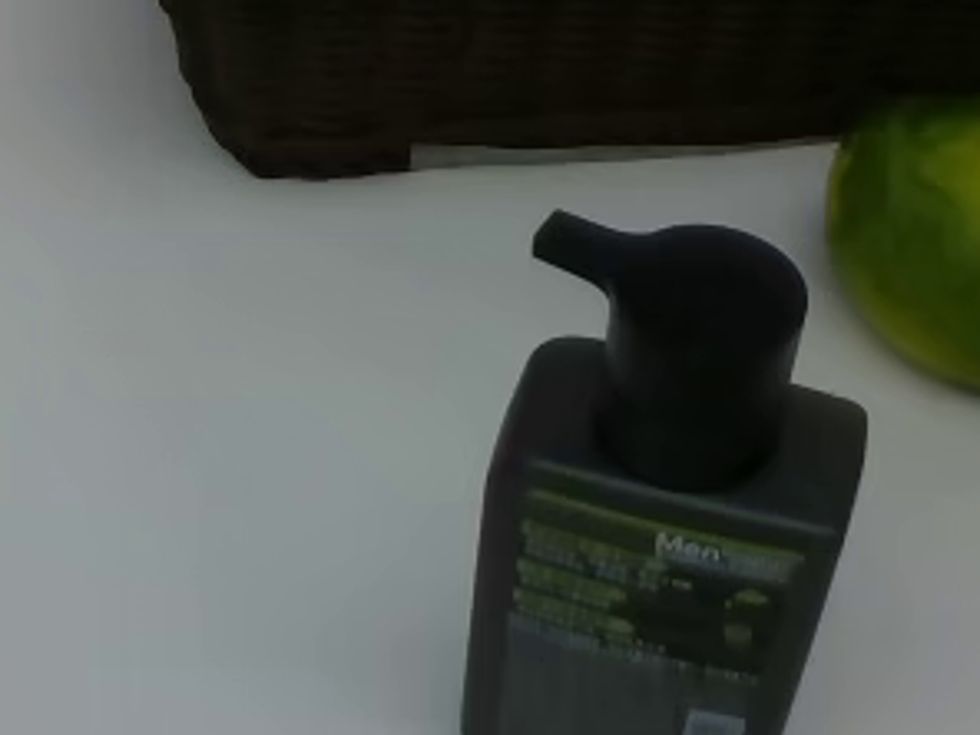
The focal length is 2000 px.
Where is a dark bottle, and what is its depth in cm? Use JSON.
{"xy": [673, 491], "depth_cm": 34.7}
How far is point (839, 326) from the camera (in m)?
0.507
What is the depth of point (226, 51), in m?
0.494
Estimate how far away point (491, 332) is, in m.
0.505
